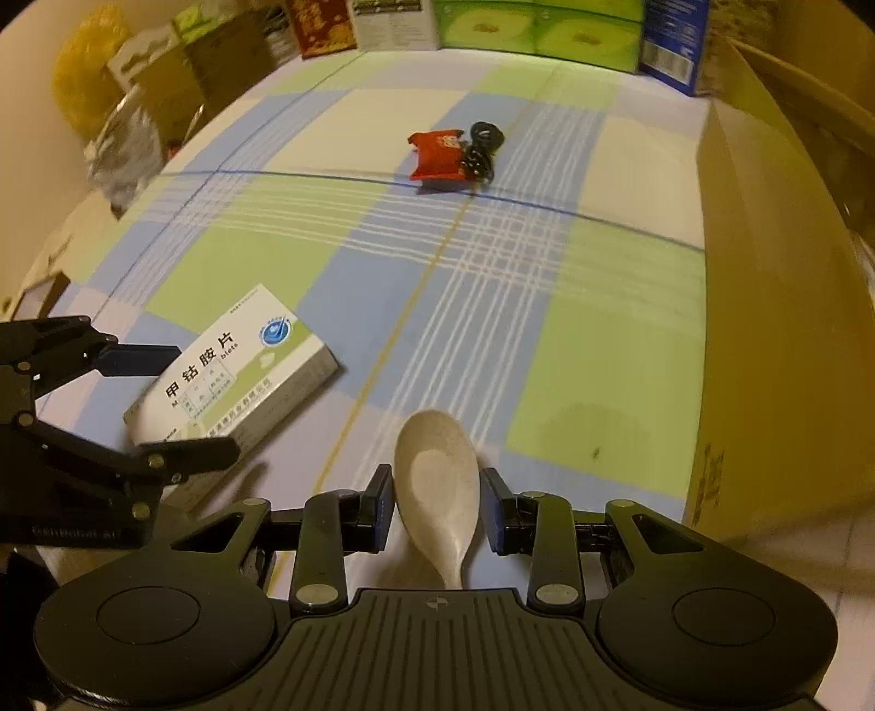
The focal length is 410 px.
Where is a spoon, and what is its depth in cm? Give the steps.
Location: (440, 482)
Opposite edges: (433, 409), (440, 575)
Span in the image = sqrt((440 - 433)^2 + (575 - 409)^2) = 166 px
Actual span: about 5.8 cm
Distance = focal length * actual span / span in the image = 410 * 5.8 / 166 = 14.3 cm
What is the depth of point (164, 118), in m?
0.781
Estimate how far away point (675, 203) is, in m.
0.240
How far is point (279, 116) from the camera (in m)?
0.370
